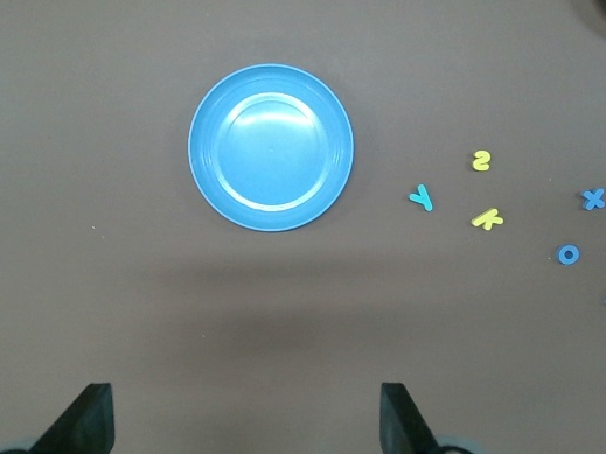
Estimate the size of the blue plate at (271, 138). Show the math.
Actual size ≈ 19.7 cm
Edges: (270, 64), (270, 230)
Size in the image = 230 - 64 = 166 px
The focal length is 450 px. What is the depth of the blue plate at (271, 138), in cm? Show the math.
Distance from the camera = focal length × actual size / size in the image = 450 × 19.7 / 166 = 53.4 cm
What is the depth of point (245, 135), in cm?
55.4
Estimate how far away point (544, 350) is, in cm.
58.6
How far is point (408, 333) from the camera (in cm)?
58.9
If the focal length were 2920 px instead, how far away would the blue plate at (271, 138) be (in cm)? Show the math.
Distance from the camera = focal length × actual size / size in the image = 2920 × 19.7 / 166 = 346.5 cm
